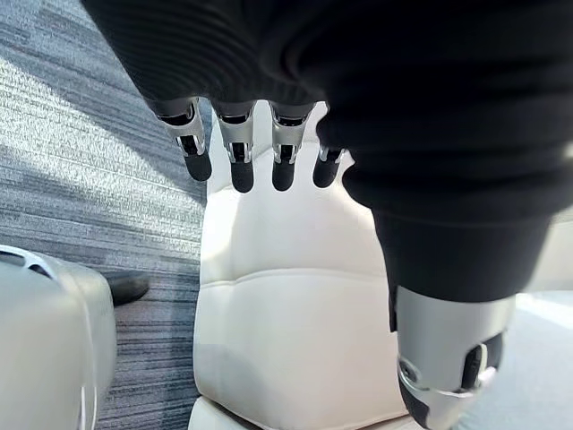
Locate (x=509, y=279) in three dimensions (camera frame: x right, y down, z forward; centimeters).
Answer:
(5.1, 1.3, 6.4)

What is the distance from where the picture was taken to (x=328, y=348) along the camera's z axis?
0.30 m

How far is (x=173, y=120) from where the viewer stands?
0.10 m

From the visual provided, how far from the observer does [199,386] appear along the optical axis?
1.733ft

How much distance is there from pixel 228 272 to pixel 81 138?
0.40 meters

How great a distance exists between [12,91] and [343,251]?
2.155 ft

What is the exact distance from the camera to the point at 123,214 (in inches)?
21.64

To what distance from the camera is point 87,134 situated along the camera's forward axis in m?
0.54

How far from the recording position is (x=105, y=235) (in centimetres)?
52.5

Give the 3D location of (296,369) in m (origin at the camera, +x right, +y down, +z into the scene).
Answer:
(0.003, 0.163, 0.303)

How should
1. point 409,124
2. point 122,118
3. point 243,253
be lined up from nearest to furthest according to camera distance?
point 409,124 → point 243,253 → point 122,118

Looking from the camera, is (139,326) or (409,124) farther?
(139,326)

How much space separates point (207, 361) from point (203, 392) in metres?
0.07

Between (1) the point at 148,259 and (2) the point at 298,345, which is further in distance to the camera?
(1) the point at 148,259

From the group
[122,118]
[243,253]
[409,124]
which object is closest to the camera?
[409,124]

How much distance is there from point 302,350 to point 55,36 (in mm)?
756

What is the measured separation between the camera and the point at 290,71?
60 millimetres

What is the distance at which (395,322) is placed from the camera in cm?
9.2

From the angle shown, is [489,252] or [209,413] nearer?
[489,252]

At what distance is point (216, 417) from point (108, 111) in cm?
62.9

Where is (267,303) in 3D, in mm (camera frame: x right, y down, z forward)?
(-35, 104, 355)

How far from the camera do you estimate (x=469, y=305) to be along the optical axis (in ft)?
0.23

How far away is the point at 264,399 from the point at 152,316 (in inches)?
12.69
